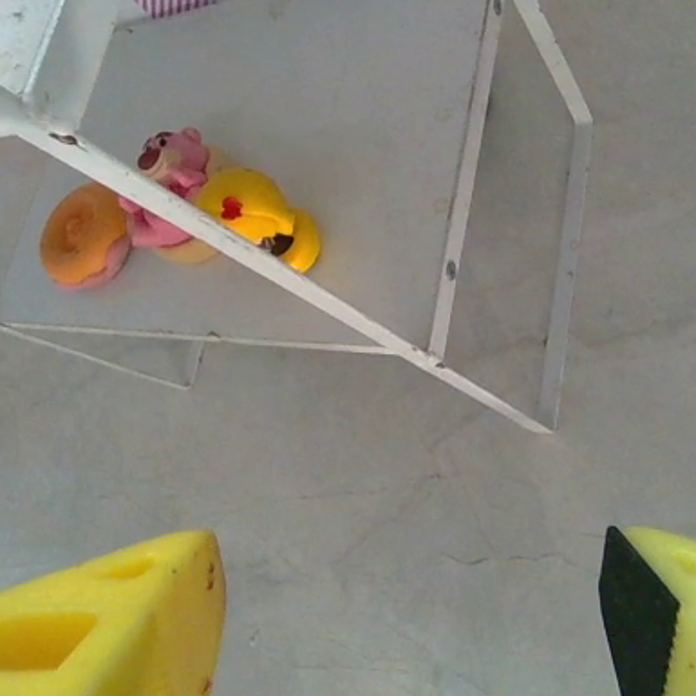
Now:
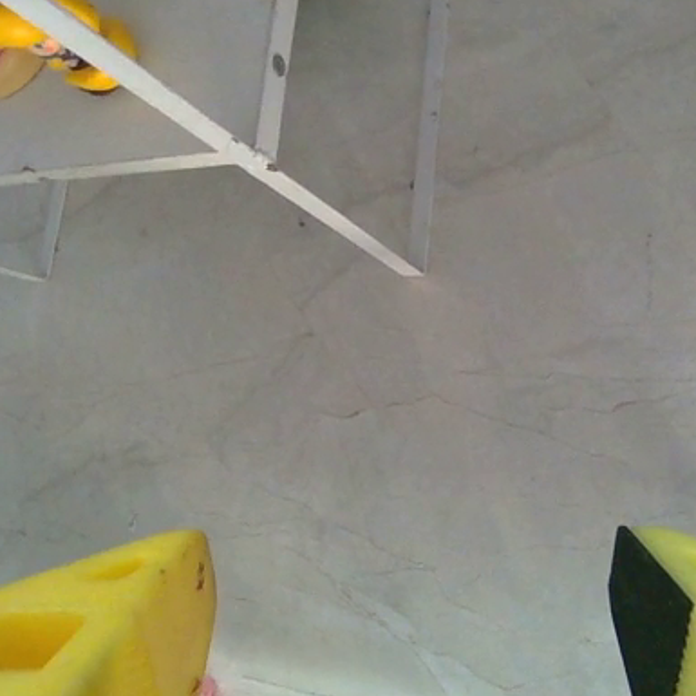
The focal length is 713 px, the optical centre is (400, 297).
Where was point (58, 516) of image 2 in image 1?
hidden
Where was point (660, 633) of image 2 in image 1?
on the gripper
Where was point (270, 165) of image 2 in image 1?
[439, 363]
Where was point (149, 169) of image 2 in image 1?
[323, 347]
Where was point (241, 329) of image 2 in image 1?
[370, 461]
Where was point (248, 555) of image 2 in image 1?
[364, 689]
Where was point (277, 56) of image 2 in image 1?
[450, 263]
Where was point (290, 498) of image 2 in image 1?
[409, 637]
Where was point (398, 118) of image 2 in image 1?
[534, 273]
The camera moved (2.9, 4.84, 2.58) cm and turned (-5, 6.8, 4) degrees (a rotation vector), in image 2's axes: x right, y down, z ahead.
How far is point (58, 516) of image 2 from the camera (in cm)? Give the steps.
In image 1: hidden, so can't triangulate
Estimated depth ≈ 44.6 cm
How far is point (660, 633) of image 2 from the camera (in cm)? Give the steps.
In image 1: it moves with the camera, so can't triangulate
Estimated depth ≈ 7.7 cm
